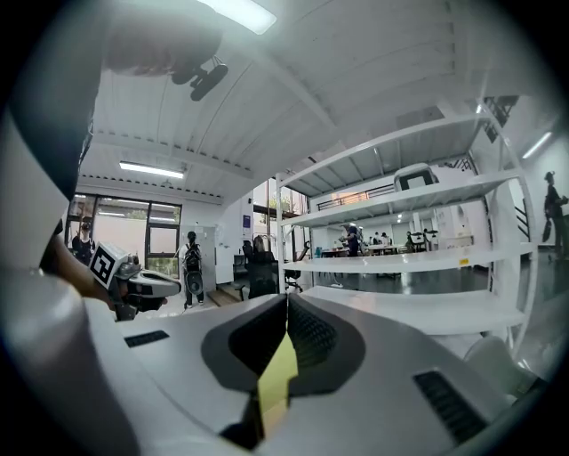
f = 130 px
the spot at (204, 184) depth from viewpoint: 3.30m
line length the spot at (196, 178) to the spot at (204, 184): 0.36m
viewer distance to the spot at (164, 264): 3.15m
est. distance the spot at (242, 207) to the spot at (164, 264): 3.24m
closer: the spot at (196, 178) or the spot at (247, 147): The spot at (247, 147)
